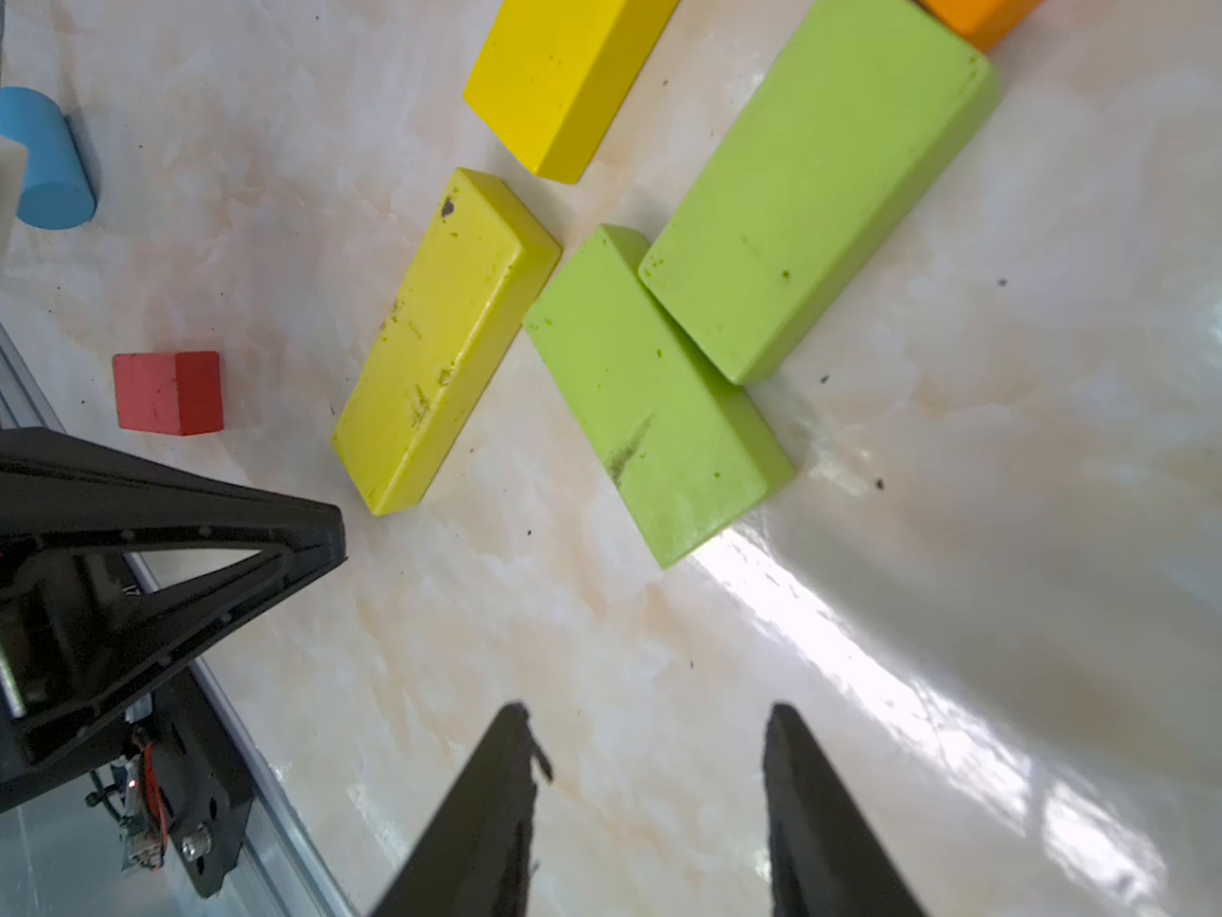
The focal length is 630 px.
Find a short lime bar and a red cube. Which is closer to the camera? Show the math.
Short lime bar: pixel (655, 395), depth ≈ 12.4 cm
Red cube: pixel (169, 392), depth ≈ 24.1 cm
Comparison: 12.4 < 24.1
Closer: short lime bar
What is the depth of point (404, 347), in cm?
16.5
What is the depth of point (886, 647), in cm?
11.9
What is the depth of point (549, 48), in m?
0.132
